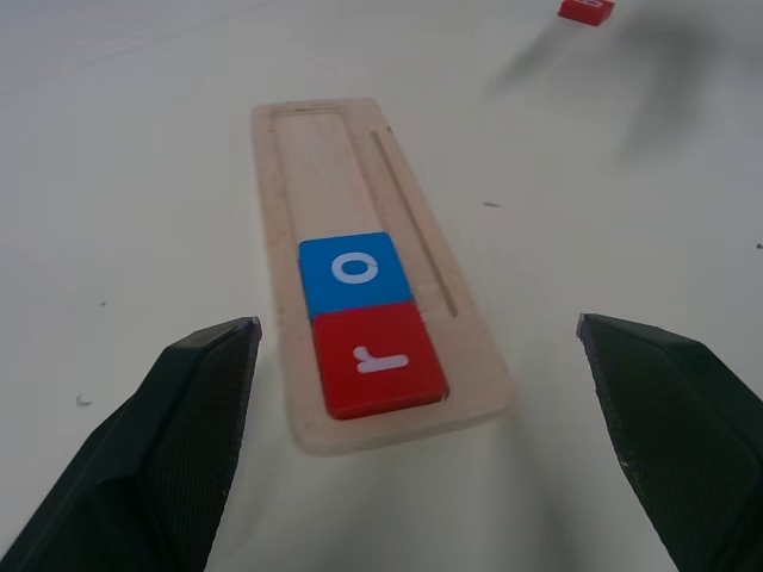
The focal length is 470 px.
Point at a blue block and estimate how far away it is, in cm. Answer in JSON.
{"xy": [353, 271], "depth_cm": 13.9}
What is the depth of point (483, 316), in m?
0.145
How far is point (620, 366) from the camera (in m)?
0.087
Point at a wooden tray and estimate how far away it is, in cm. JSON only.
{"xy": [335, 175], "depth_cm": 18.5}
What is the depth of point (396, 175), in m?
0.189
